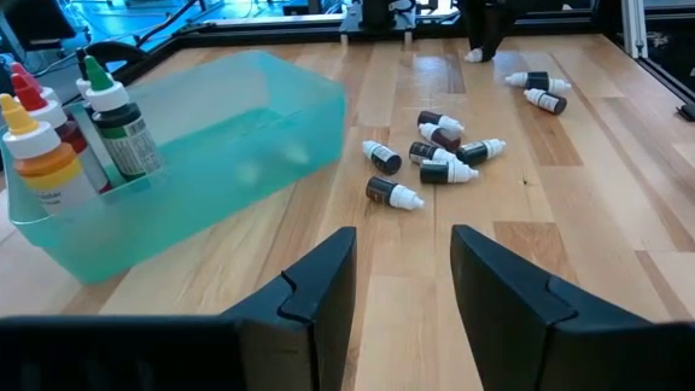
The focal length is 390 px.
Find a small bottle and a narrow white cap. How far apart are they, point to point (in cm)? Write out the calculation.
Small bottle: at (385, 192), depth ≈ 30.9 cm
Narrow white cap: at (109, 99), depth ≈ 30.5 cm
Gap in the image plane ≈ 23.0 cm
Depth gap = 30.9 - 30.5 = 0.4 cm
Distance = √(gap in the image plane² + depth gap²) = √(23.0² + 0.4²) = 23.0 cm
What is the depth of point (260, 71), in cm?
45.6
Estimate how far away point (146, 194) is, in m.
0.263
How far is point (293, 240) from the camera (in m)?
0.293
